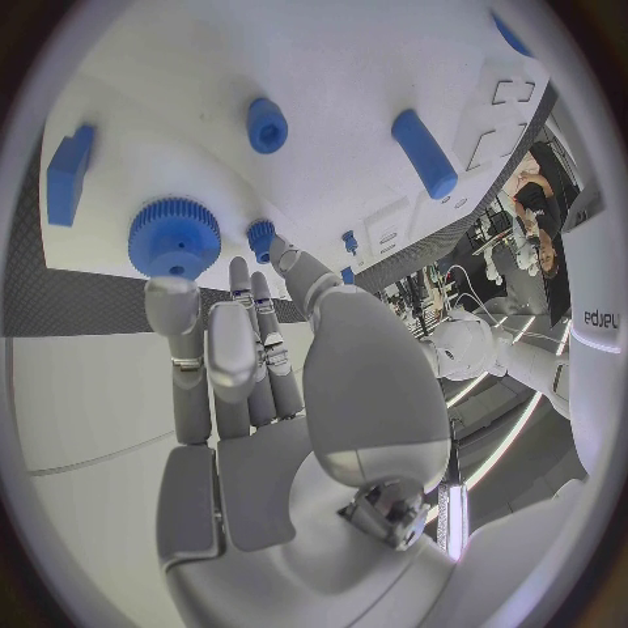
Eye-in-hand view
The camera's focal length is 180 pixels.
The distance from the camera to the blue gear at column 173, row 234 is 7.6 centimetres.
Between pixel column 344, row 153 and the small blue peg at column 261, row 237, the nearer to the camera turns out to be pixel column 344, row 153.
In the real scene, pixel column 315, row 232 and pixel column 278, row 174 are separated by 7.6 centimetres, point to point.
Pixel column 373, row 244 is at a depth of 21.2 centimetres.
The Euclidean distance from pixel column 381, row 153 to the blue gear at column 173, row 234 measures 12.6 centimetres.
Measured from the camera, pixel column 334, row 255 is 22.0 centimetres away.
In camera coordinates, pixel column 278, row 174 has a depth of 8.2 centimetres.
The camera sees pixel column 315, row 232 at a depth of 15.5 centimetres.
